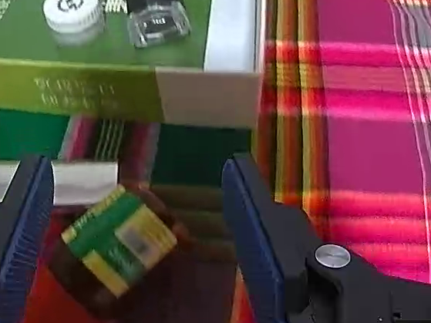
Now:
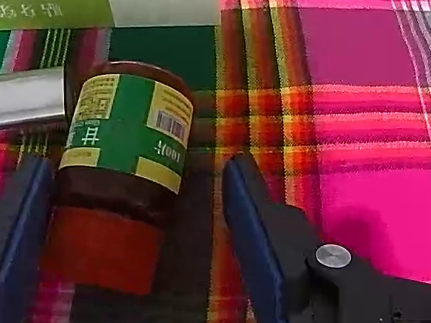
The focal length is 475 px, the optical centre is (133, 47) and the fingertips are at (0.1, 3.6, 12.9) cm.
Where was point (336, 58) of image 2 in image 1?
[355, 166]
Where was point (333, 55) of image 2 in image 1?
[353, 163]
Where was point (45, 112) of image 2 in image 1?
[98, 199]
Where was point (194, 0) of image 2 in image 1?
[236, 109]
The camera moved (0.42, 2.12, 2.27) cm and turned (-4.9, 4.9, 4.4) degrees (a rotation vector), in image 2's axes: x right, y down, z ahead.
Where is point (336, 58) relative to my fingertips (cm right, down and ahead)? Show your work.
In image 1: (355, 166)
Lens distortion: too large to triangulate
Depth ~ 14.9 cm
Right of the camera ~ 6.8 cm
Down from the camera ~ 0.4 cm
From the fingertips = (right, down, depth) - fingertips = (6.8, 0.4, 14.9) - (0.1, 3.6, 12.9) = (6.7, -3.2, 2.0) cm
Between the fingers? no
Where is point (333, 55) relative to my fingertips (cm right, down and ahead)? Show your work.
In image 1: (353, 163)
Lens distortion: too large to triangulate
Depth ~ 14.9 cm
Right of the camera ~ 6.7 cm
Down from the camera ~ 0.3 cm
From the fingertips = (right, down, depth) - fingertips = (6.7, 0.3, 14.9) - (0.1, 3.6, 12.9) = (6.6, -3.3, 2.0) cm
Between the fingers? no
